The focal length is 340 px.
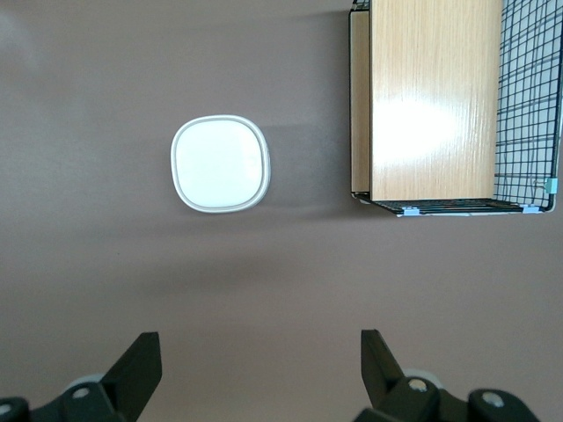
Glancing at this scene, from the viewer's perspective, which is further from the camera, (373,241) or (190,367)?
(190,367)

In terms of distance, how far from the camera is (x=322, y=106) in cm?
57.2

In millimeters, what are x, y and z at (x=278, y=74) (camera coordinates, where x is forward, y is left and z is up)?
(567, 12, 231)

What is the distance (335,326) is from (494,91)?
447mm

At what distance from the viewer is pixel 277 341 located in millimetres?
628

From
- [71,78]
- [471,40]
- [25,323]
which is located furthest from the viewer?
[25,323]

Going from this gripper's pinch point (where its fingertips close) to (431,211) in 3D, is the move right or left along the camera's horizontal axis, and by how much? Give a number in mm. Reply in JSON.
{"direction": "right", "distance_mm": 157}

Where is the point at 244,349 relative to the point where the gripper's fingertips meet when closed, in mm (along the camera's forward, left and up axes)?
(476, 66, -204)

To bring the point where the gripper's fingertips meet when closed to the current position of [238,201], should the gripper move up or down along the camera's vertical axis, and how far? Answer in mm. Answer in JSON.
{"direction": "up", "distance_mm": 67}

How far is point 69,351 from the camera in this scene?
640 mm

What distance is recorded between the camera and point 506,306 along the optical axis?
610mm

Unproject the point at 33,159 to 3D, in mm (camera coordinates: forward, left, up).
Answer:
(595, 446, 93)

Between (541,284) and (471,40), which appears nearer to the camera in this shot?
(471,40)

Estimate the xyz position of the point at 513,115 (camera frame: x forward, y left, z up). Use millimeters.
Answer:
(391, -266, 112)

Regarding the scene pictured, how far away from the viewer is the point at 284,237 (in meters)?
0.603

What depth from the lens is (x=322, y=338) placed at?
0.625m

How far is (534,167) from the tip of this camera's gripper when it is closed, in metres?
0.358

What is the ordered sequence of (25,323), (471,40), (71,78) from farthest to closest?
(25,323), (71,78), (471,40)

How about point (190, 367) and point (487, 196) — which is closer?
point (487, 196)

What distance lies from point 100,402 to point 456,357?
2.245ft

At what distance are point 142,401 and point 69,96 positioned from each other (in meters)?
0.620

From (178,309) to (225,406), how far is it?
214 mm

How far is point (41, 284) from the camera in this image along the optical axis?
2.047 ft

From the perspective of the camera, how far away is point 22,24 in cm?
56.7

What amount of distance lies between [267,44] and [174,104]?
0.187 m

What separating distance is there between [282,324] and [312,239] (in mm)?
169

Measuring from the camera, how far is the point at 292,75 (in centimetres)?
56.7
